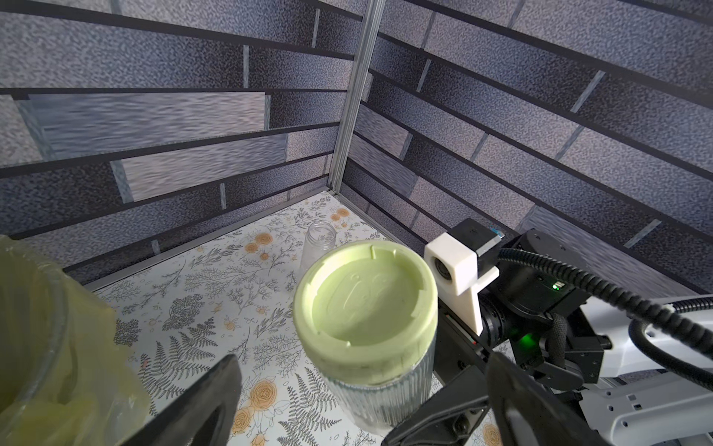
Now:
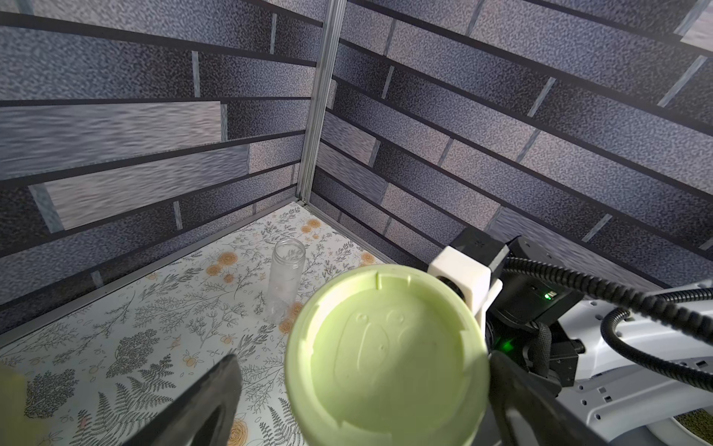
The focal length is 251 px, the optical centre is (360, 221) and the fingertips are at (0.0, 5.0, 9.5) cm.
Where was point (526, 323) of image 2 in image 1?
[539, 314]
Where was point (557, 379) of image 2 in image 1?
[578, 372]
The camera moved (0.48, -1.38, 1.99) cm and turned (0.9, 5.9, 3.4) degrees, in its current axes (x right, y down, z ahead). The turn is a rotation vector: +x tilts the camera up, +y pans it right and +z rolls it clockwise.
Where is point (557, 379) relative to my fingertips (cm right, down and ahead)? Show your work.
Match in image 1: (578, 372)
Lens distortion: small
With the camera's turn undone = (578, 372) rotated by (-0.9, -5.9, -3.4) degrees = (546, 354)
Disparity in y = 354 − 379 = -25 px
Pixels from centre = 354 − 221 = 133 px
Depth = (focal length × move down − pixels from centre × move ahead) / disparity = (251 × (-1.38) − 133 × 1.99) / (-25) = (-346.38 − 264.67) / (-25) = -611.05 / (-25) = 24.4 cm
Right of the camera ≈ 19.2 cm
Down from the camera ≈ 14.4 cm
From the fingertips = (right, down, depth) − fingertips = (19.2, 14.4, 24.4) − (0.0, 5.0, 9.5) = (19.2, 9.4, 14.9) cm
Between the fingers? no
